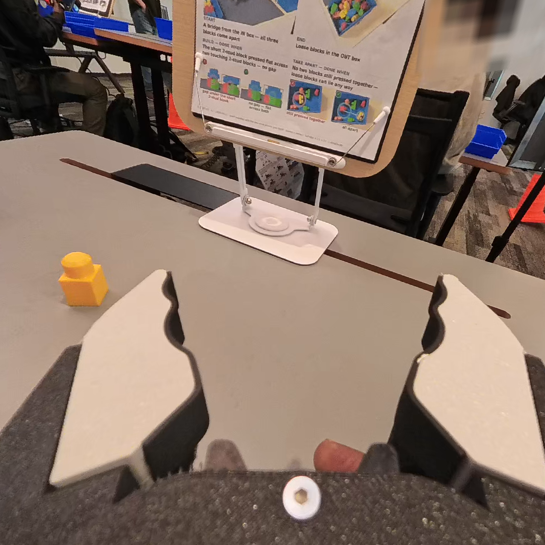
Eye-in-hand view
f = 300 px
In this photo, of the orange one-stud block near (81,280) and the white stand near (271,227), the more distant one is the white stand.
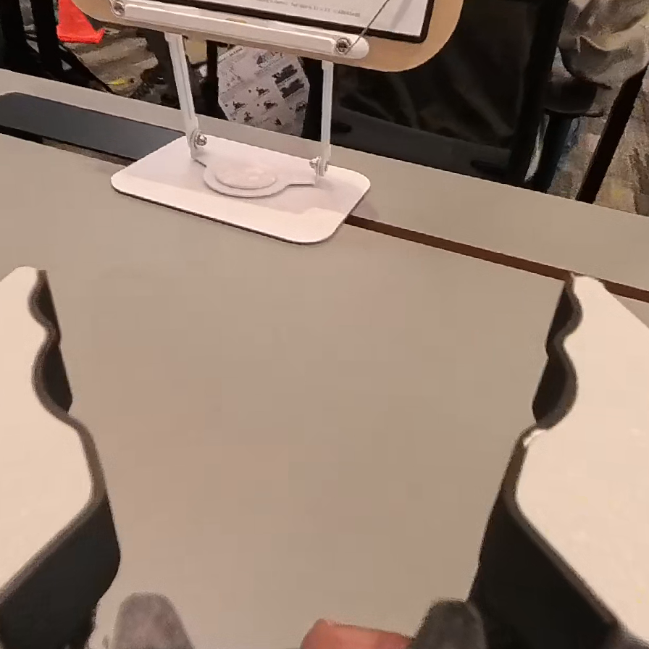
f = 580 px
In this photo, of the plain grey counter near (287,397) and the sign stand near (242,186), the more distant one is the sign stand.
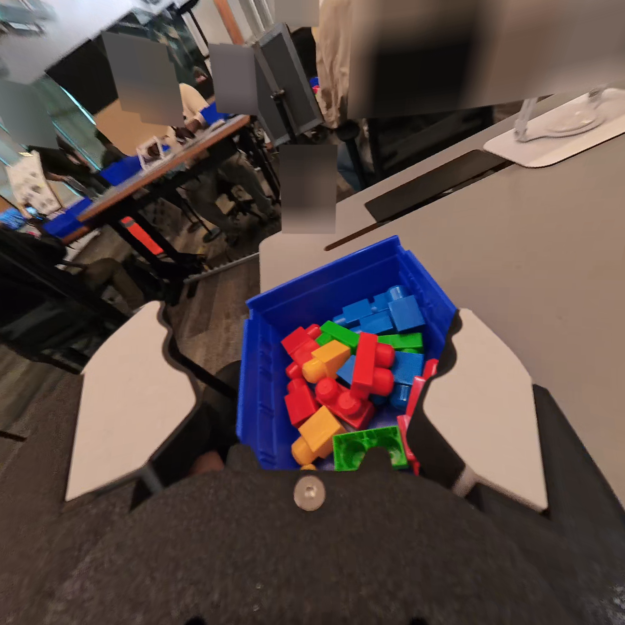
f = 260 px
In this photo, of the blue bin near (260,368) and the point at (45,281), the more distant one is the point at (45,281).
